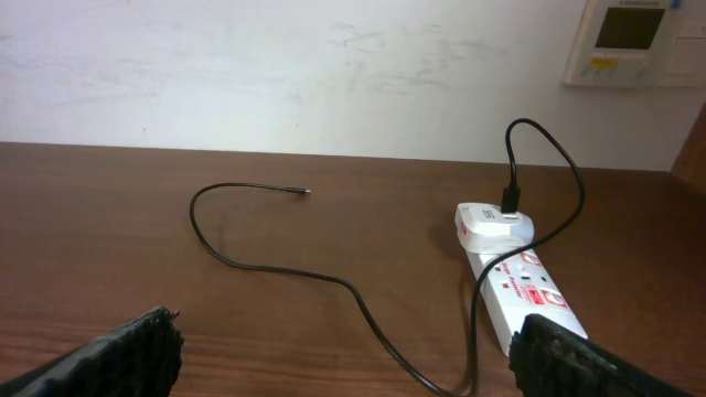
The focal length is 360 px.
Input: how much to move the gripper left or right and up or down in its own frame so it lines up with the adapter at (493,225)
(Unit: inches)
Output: 6 inches to the right / 4 inches down
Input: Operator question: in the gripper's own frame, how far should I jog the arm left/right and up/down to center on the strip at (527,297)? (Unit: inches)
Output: 6 inches to the right / 5 inches down
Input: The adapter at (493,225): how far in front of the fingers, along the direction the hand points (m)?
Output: 0.24 meters
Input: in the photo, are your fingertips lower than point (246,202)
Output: yes
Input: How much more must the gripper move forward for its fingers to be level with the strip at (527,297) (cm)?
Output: 18 centimeters
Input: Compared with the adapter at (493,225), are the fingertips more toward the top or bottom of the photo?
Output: bottom
